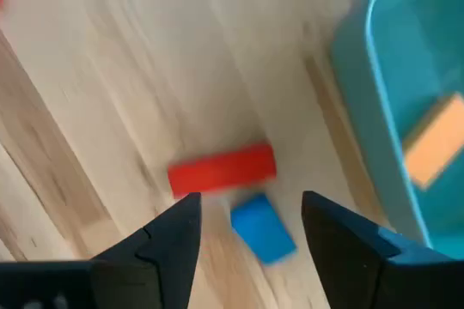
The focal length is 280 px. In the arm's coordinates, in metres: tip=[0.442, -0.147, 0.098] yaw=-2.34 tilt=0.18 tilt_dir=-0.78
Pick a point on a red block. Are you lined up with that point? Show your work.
Red block: at (222, 170)
Spot straight below the gripper: (243, 160)
Error right in the picture ≈ -0.014 m
Error up in the picture ≈ -0.007 m
Picture right, in the arm's axes = (cos(yaw), sin(yaw)) = (cos(-2.34), sin(-2.34)) = (-0.696, -0.718)
Picture up, in the arm's axes = (-sin(yaw), cos(yaw)) = (0.718, -0.696)
Move = error right · picture right + error up · picture up = -0.014 · (-0.696, -0.718) + (-0.007) · (0.718, -0.696) = (0.005, 0.015) m
Goal = tip + move = (0.442, -0.147) + (0.005, 0.015) = (0.447, -0.132) m
Distance to move = √(0.005² + 0.015²) = 0.016 m
Lined up (within 0.02 m)? 0.016 < 0.02, so yes
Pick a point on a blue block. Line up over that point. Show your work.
Blue block: at (262, 225)
Spot straight below the gripper: (243, 160)
Error right in the picture ≈ 0.015 m
Error up in the picture ≈ -0.047 m
Picture right, in the arm's axes = (cos(yaw), sin(yaw)) = (cos(-2.34), sin(-2.34)) = (-0.696, -0.718)
Picture up, in the arm's axes = (-sin(yaw), cos(yaw)) = (0.718, -0.696)
Move = error right · picture right + error up · picture up = 0.015 · (-0.696, -0.718) + (-0.047) · (0.718, -0.696) = (-0.044, 0.022) m
Goal = tip + move = (0.442, -0.147) + (-0.044, 0.022) = (0.398, -0.125) m
Distance to move = √((-0.044)² + 0.022²) = 0.049 m
Lined up already (within 0.02 m)? 0.049 ≥ 0.02, so no
